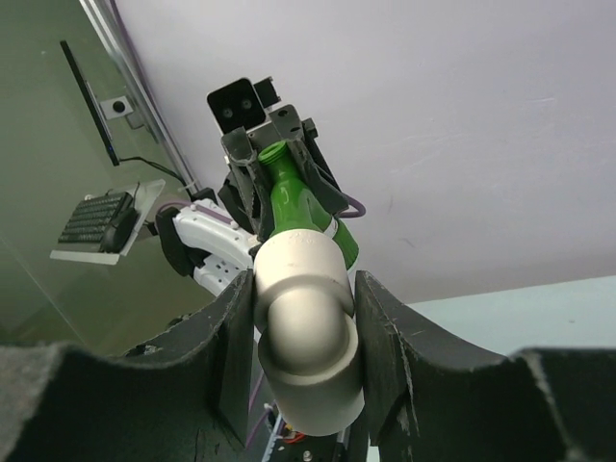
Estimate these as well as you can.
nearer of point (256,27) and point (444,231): point (256,27)
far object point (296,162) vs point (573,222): point (573,222)
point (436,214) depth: 74cm
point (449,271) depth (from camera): 79cm
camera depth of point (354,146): 71cm
